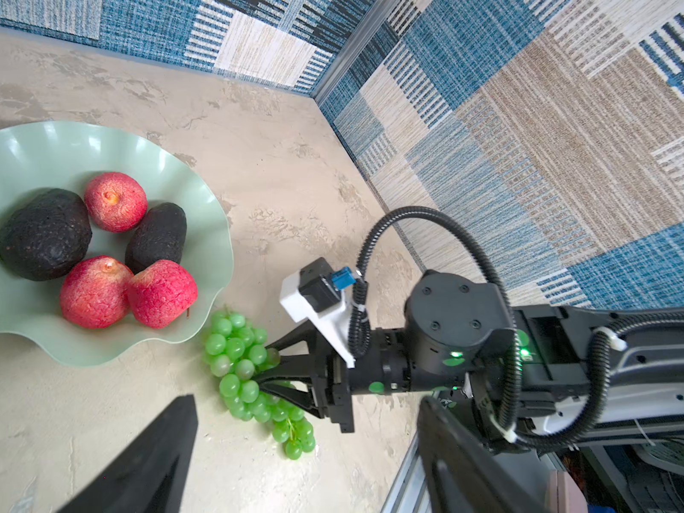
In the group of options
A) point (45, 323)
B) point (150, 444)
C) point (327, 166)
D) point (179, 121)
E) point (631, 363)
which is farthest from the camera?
point (327, 166)

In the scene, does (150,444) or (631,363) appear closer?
(150,444)

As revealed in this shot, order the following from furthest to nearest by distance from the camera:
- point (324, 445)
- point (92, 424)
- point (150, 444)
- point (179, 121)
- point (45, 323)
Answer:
point (179, 121), point (324, 445), point (92, 424), point (45, 323), point (150, 444)

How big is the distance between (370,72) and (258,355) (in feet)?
2.482

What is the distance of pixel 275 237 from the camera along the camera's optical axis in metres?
0.458

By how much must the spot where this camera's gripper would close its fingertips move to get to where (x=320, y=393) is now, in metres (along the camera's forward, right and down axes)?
(0.175, -0.009, 0.070)

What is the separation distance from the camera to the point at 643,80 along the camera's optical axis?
546mm

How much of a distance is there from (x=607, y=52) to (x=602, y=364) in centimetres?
57.2

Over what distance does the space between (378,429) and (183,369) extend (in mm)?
287

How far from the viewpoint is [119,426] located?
228 mm

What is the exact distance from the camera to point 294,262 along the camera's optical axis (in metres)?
0.462

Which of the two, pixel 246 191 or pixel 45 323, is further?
pixel 246 191

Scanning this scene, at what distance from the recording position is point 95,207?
0.245 m

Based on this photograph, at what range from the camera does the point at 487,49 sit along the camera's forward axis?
638 mm

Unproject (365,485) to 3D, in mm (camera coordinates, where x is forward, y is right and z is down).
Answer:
(372, 26, 267)

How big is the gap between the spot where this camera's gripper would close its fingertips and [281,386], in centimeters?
21.8

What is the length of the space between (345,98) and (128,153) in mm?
681

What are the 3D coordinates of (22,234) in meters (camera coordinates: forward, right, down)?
(0.190, -0.245, -0.016)

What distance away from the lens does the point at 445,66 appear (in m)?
0.685

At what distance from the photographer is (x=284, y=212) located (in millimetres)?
501

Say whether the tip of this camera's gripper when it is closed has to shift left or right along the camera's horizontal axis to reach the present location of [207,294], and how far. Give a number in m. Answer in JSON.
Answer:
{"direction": "left", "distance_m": 0.123}

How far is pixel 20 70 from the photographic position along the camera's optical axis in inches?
11.37

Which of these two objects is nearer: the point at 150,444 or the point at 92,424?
the point at 150,444

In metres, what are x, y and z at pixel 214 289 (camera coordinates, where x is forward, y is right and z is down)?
(0.280, -0.132, 0.031)

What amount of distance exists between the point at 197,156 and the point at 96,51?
20.1cm

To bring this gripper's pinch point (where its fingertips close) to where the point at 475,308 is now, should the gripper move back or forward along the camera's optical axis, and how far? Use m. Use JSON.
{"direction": "forward", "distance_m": 0.131}

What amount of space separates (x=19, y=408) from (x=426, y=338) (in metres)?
0.310
